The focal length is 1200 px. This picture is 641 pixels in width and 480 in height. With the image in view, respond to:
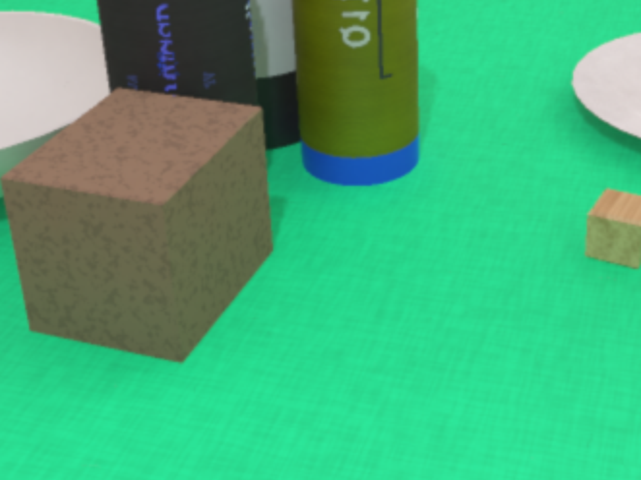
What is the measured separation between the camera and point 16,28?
0.654 metres

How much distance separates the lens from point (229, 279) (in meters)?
0.483

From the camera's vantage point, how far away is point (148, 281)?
0.442 meters

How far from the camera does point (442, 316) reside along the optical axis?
0.474 metres

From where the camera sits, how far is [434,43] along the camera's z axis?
711 mm

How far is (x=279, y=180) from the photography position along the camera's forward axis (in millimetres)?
575

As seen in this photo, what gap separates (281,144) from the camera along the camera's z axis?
603 millimetres

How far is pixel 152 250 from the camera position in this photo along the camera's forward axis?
0.433 m

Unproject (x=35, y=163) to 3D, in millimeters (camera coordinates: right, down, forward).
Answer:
(-106, -29, 451)

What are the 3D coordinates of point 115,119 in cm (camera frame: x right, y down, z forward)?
(-8.2, -4.8, 48.0)

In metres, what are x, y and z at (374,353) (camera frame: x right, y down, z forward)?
(0.021, 0.042, 0.456)

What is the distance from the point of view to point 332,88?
1.779ft
